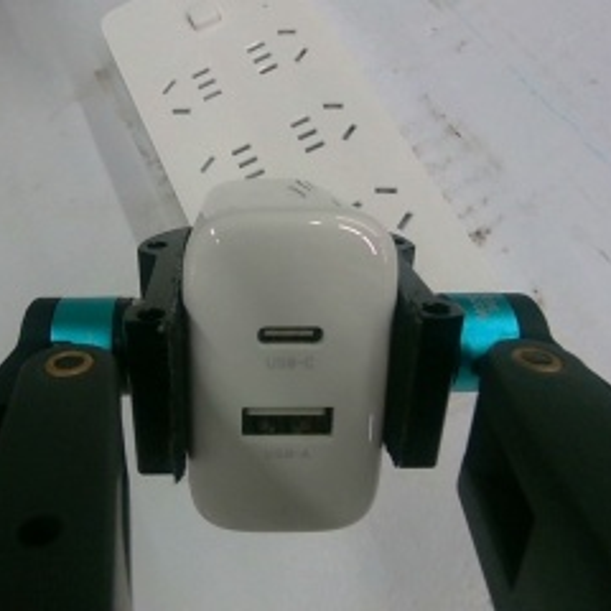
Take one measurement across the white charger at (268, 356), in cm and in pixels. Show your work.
Physical size ≈ 3.4 cm
Edge pixels: (189, 356), (388, 356)
Apparent size = 388 - 189 = 199 px
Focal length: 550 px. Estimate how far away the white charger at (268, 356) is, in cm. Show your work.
Distance = focal length * physical size / apparent size = 550 * 3.4 / 199 = 9.4 cm
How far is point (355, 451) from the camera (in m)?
0.10
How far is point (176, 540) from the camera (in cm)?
19.9
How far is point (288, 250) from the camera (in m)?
0.09
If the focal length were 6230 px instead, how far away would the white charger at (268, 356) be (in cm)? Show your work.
Distance = focal length * physical size / apparent size = 6230 * 3.4 / 199 = 106.4 cm
